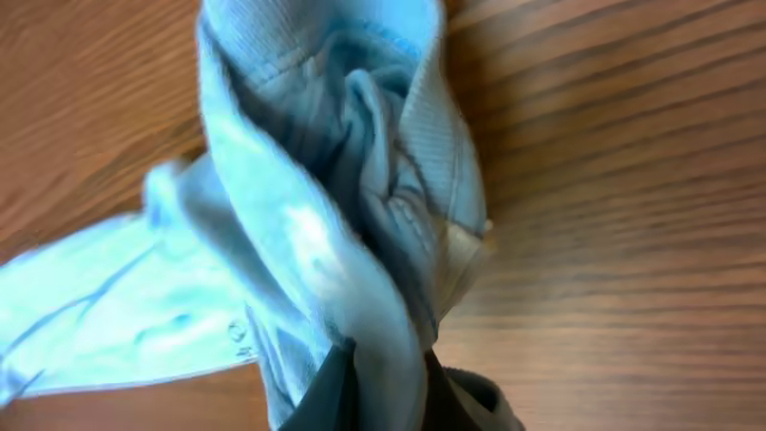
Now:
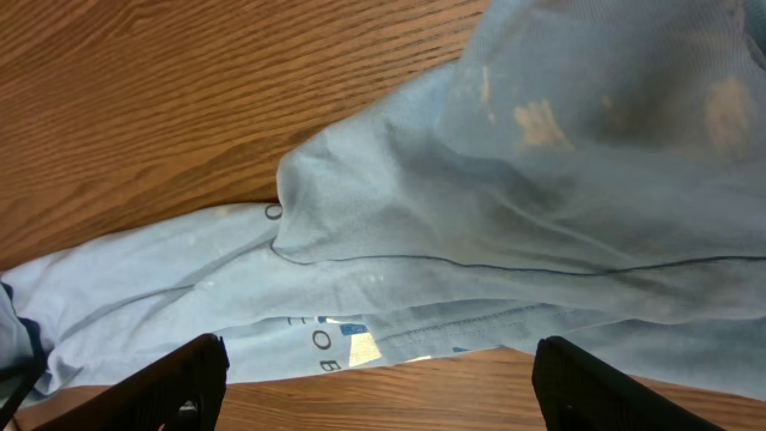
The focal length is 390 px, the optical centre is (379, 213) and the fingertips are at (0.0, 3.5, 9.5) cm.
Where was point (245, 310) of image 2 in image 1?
[149, 313]
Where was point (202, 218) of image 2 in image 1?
[112, 224]
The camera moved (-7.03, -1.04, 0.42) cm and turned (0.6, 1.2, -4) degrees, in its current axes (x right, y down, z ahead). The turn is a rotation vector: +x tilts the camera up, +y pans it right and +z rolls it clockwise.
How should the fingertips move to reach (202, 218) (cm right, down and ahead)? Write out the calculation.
Same point in image 1: (112, 224)
Lens distortion: small
Without the rotation = (112, 224) rotated by (-0.6, -1.2, 4) degrees = (100, 209)
Parallax in x = 100 − 202 = -102 px
Pixels from centre = 100 − 379 = -279 px
Depth = (focal length × move right − pixels from centre × move ahead) / parallax = (390 × (-7.03) − (-279) × 0.42) / (-102) = (-2741.7 − (-117.18)) / (-102) = -2624.52 / (-102) = 25.7 cm
Right of the camera = (x − centre x) × depth / focal length = (202 − 379) × 25.7 / 390 = -11.7 cm
Down from the camera = (y − centre y) × depth / focal length = (218 − 213) × 25.7 / 390 = 0.3 cm
Offset = (right, down, depth) − fingertips = (-11.7, 0.3, 25.7) − (0.0, 3.5, 9.5) = (-11.7, -3.2, 16.2) cm
Between the fingers? no
